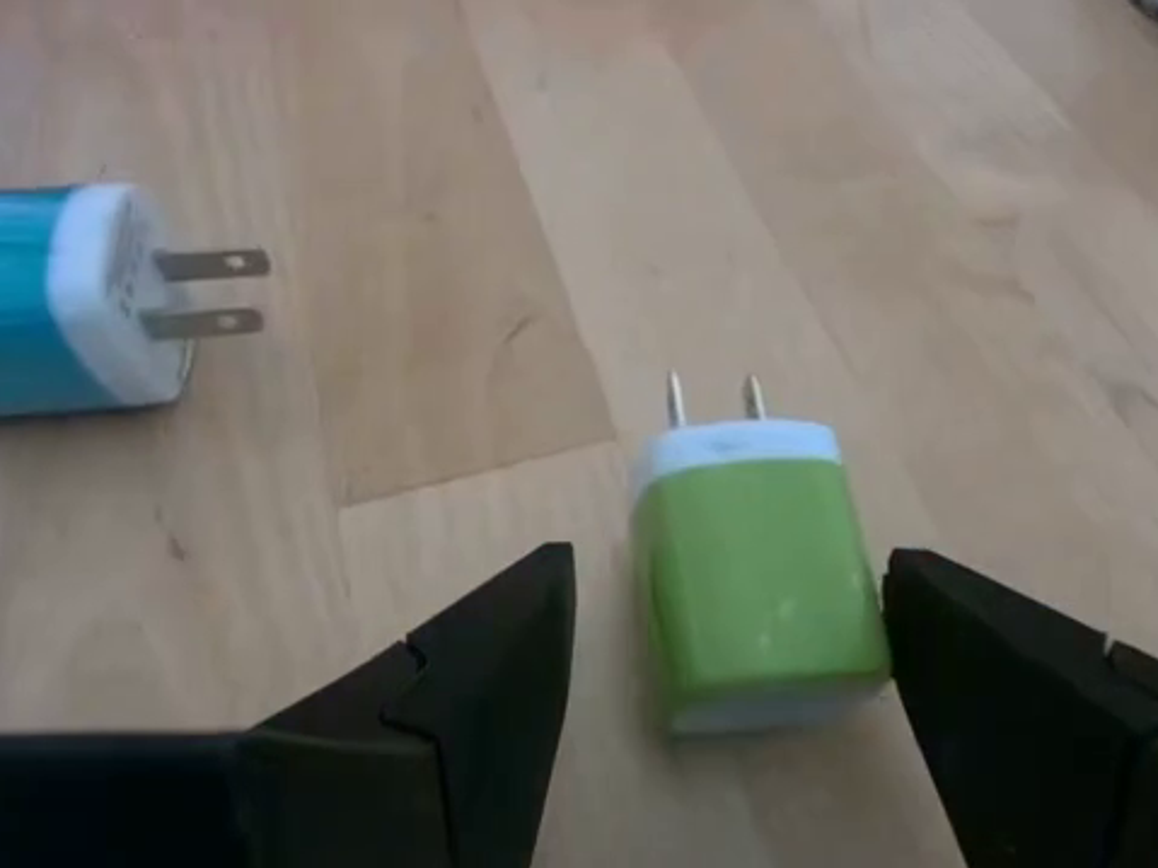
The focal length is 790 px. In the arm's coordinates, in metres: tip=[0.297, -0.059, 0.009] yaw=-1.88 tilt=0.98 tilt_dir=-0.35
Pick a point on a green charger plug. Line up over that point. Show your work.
Green charger plug: at (753, 569)
Where the gripper would land: (726, 573)
Offset right in the picture ≈ 0.002 m
Offset up in the picture ≈ -0.005 m
Picture right, in the arm's axes = (cos(yaw), sin(yaw)) = (cos(-1.88), sin(-1.88)) = (-0.304, -0.953)
Picture up, in the arm's axes = (-sin(yaw), cos(yaw)) = (0.953, -0.304)
Move = offset right × picture right + offset up × picture up = 0.002 × (-0.304, -0.953) + (-0.005) × (0.953, -0.304) = (-0.005, 0.000) m
Goal = tip + move = (0.297, -0.059) + (-0.005, 0.000) = (0.292, -0.059) m
Length of the move = √((-0.005)² + 0.000²) = 0.005 m
Lined up before moving (within 0.02 m)? 0.005 < 0.02, so yes
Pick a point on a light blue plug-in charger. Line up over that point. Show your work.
Light blue plug-in charger: at (37, 322)
Where the gripper would land: (726, 573)
Offset right in the picture ≈ -0.099 m
Offset up in the picture ≈ 0.029 m
Picture right, in the arm's axes = (cos(yaw), sin(yaw)) = (cos(-1.88), sin(-1.88)) = (-0.304, -0.953)
Picture up, in the arm's axes = (-sin(yaw), cos(yaw)) = (0.953, -0.304)
Move = offset right × picture right + offset up × picture up = -0.099 × (-0.304, -0.953) + 0.029 × (0.953, -0.304) = (0.058, 0.086) m
Goal = tip + move = (0.297, -0.059) + (0.058, 0.086) = (0.355, 0.027) m
Length of the move = √(0.058² + 0.086²) = 0.104 m
Lined up before moving (within 0.02 m)? 0.104 ≥ 0.02, so no
